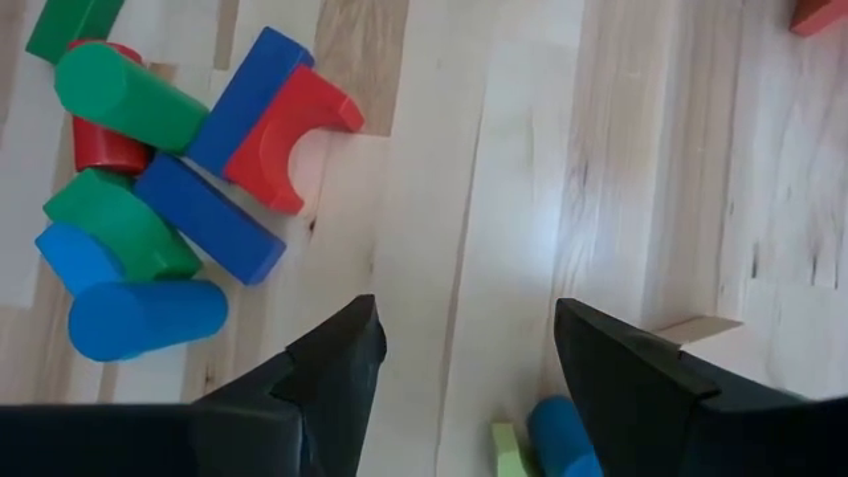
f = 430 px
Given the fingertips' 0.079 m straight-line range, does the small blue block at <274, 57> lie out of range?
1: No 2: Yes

2

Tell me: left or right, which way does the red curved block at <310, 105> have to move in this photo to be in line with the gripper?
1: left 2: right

2

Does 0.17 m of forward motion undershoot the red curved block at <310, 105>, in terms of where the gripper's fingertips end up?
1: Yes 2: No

2

